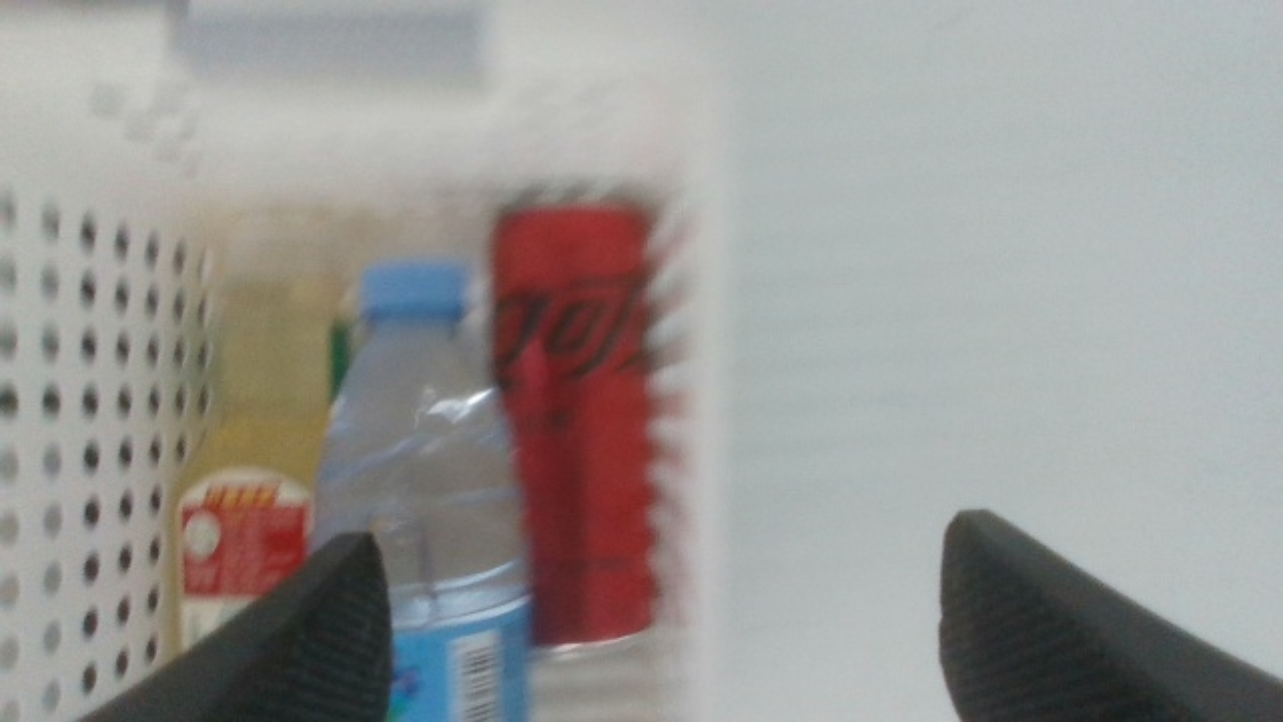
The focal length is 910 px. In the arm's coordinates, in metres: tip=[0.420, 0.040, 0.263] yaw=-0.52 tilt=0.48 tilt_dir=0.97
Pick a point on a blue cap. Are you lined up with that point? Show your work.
Blue cap: at (411, 289)
Going straight down, the gripper lands at: (637, 518)
Offset right in the picture ≈ -0.062 m
Offset up in the picture ≈ 0.067 m
Picture right, in the arm's axes = (cos(yaw), sin(yaw)) = (cos(-0.52), sin(-0.52)) = (0.868, -0.497)
Picture up, in the arm's axes = (-sin(yaw), cos(yaw)) = (0.497, 0.868)
Move = offset right · picture right + offset up · picture up = -0.062 · (0.868, -0.497) + 0.067 · (0.497, 0.868) = (-0.021, 0.089) m
New position = tip + move = (0.420, 0.040) + (-0.021, 0.089) = (0.399, 0.129) m
Distance to move = √((-0.021)² + 0.089²) = 0.091 m
Lined up (within 0.02 m)? 0.091 ≥ 0.02, so no
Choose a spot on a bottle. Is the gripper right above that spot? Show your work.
Bottle: at (415, 484)
Going straight down, the gripper lands at: (637, 518)
Offset right in the picture ≈ -0.059 m
Offset up in the picture ≈ 0.015 m
Picture right, in the arm's axes = (cos(yaw), sin(yaw)) = (cos(-0.52), sin(-0.52)) = (0.868, -0.497)
Picture up, in the arm's axes = (-sin(yaw), cos(yaw)) = (0.497, 0.868)
Move = offset right · picture right + offset up · picture up = -0.059 · (0.868, -0.497) + 0.015 · (0.497, 0.868) = (-0.044, 0.042) m
New position = tip + move = (0.420, 0.040) + (-0.044, 0.042) = (0.376, 0.082) m
Distance to move = √((-0.044)² + 0.042²) = 0.061 m
Lined up (within 0.02 m)? 0.061 ≥ 0.02, so no
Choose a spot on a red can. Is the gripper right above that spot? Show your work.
Red can: at (568, 249)
Going straight down, the gripper lands at: (637, 518)
Offset right in the picture ≈ -0.020 m
Offset up in the picture ≈ 0.090 m
Picture right, in the arm's axes = (cos(yaw), sin(yaw)) = (cos(-0.52), sin(-0.52)) = (0.868, -0.497)
Picture up, in the arm's axes = (-sin(yaw), cos(yaw)) = (0.497, 0.868)
Move = offset right · picture right + offset up · picture up = -0.020 · (0.868, -0.497) + 0.090 · (0.497, 0.868) = (0.027, 0.088) m
New position = tip + move = (0.420, 0.040) + (0.027, 0.088) = (0.447, 0.128) m
Distance to move = √(0.027² + 0.088²) = 0.092 m
Lined up (within 0.02 m)? 0.092 ≥ 0.02, so no
